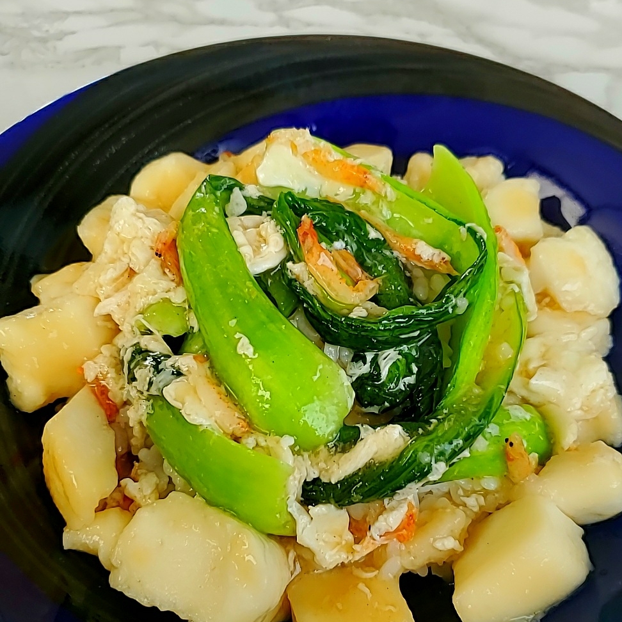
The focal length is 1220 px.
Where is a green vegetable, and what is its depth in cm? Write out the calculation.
Position in the image: (255, 331)
Edges: (185, 209), (318, 445)
Size in the image = sqrt((318 - 185)**2 + (445 - 209)**2) = 271 px
Real size ~ 7.8 cm
Depth = focal length * real size / size in the image = 1220 * 7.8 / 271 = 35.1 cm
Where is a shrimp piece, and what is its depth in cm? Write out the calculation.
Position in the image: (413, 248)
Edges: (362, 217), (457, 274)
Size in the image = sqrt((457 - 362)**2 + (274 - 217)**2) = 111 px
Real size ~ 3.4 cm
Depth = focal length * real size / size in the image = 1220 * 3.4 / 111 = 37.4 cm
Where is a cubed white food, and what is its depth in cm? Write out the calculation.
Position in the image: (199, 565)
Edges: (119, 537), (282, 592)
Size in the image = sqrt((282 - 119)**2 + (592 - 537)**2) = 172 px
Real size ~ 4.8 cm
Depth = focal length * real size / size in the image = 1220 * 4.8 / 172 = 34.0 cm
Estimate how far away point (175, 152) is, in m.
0.431
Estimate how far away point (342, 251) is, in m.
0.370
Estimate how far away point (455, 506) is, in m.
0.371
